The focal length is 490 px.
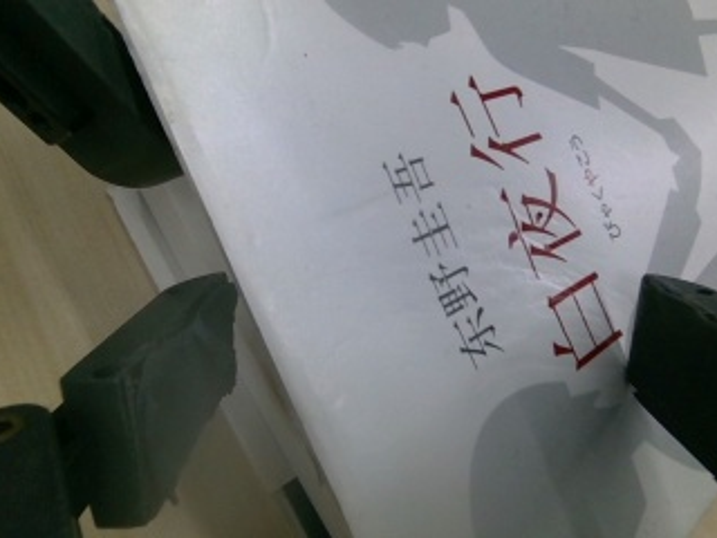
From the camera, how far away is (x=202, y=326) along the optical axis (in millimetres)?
77

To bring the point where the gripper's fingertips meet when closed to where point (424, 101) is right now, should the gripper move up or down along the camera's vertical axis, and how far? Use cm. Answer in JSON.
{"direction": "up", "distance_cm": 3.6}

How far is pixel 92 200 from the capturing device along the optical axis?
145 mm

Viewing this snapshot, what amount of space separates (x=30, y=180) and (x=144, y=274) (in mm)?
45

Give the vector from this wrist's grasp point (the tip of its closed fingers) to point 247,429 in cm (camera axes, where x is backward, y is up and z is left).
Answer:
(-1.0, -3.3, 4.3)

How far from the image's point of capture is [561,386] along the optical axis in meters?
0.083

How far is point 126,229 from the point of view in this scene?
143 mm

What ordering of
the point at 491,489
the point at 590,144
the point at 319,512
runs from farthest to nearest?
the point at 319,512 > the point at 590,144 > the point at 491,489

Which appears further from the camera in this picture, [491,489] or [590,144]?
[590,144]

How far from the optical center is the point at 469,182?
0.090 meters

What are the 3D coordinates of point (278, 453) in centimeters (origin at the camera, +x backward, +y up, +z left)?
(-12.0, -4.5, 1.9)

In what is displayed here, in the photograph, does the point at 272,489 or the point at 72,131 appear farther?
the point at 272,489

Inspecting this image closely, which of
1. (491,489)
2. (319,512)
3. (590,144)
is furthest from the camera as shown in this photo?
(319,512)

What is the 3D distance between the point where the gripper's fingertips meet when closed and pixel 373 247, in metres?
0.036

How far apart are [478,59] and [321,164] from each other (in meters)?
0.034

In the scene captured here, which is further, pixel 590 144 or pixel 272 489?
pixel 272 489

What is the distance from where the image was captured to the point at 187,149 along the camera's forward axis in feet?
0.234

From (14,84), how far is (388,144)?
59 mm

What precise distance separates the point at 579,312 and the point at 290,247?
51mm

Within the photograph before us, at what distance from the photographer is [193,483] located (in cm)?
11.4

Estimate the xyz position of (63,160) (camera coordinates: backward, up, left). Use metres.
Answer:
(-0.150, 0.032, 0.088)

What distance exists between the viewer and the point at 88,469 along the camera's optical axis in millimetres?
62

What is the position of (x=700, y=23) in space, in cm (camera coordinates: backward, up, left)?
(-12.0, 6.3, -8.8)

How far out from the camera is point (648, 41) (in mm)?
107

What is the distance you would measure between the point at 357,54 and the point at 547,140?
3.8 centimetres

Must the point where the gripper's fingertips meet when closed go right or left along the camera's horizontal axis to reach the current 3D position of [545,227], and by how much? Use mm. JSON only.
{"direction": "right", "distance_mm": 18}
